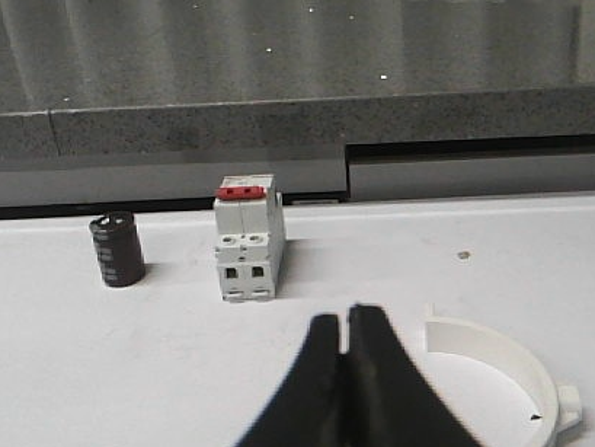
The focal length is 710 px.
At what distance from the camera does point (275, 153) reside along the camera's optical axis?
1.888 feet

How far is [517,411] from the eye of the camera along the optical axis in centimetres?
37.3

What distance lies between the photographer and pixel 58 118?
1.866 feet

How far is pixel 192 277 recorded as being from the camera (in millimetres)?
520

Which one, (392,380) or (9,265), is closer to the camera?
(392,380)

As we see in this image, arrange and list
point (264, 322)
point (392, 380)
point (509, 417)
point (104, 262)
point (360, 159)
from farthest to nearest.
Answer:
1. point (360, 159)
2. point (104, 262)
3. point (264, 322)
4. point (509, 417)
5. point (392, 380)

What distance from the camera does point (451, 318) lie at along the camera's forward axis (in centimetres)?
41.4

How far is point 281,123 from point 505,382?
0.867ft

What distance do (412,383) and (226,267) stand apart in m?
0.389

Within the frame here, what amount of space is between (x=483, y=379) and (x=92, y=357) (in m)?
0.232

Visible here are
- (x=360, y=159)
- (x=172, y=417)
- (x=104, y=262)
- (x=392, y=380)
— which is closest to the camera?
(x=392, y=380)

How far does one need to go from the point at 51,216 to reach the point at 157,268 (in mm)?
152

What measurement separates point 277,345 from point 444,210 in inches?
7.92

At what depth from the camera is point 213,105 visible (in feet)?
1.824

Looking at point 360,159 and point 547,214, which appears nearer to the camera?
point 547,214

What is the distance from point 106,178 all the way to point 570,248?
1.226 ft

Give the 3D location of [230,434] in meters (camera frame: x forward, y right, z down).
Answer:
(0.382, -0.034, 0.108)

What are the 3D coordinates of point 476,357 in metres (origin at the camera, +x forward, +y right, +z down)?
(0.410, 0.102, 0.076)

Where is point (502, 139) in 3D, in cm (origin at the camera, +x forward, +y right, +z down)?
(56.6, 16.5, -6.8)

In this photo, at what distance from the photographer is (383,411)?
0.084m

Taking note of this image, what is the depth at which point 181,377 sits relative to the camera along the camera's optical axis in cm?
42.6

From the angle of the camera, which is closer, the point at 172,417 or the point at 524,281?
the point at 172,417

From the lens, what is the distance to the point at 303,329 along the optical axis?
1.484 feet
